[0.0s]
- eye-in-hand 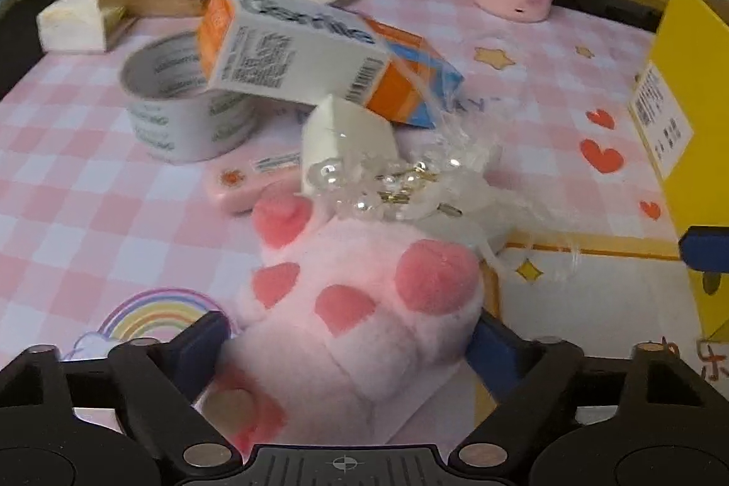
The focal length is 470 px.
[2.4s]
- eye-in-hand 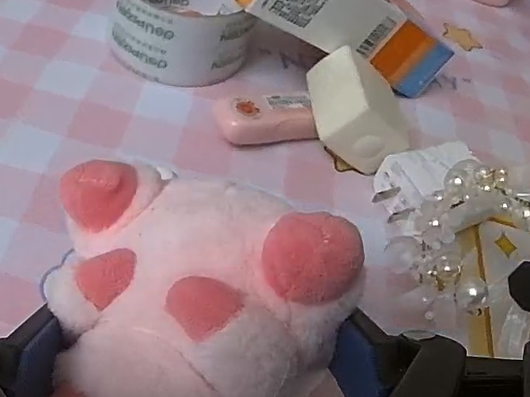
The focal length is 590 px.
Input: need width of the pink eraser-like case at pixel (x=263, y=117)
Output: 1.0 in
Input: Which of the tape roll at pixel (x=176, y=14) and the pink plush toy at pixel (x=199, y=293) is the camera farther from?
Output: The tape roll
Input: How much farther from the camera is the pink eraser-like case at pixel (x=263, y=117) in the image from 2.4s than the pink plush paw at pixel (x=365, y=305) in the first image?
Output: 6.2 in
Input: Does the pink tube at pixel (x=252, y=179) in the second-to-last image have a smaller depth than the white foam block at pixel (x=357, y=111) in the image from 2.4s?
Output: Yes
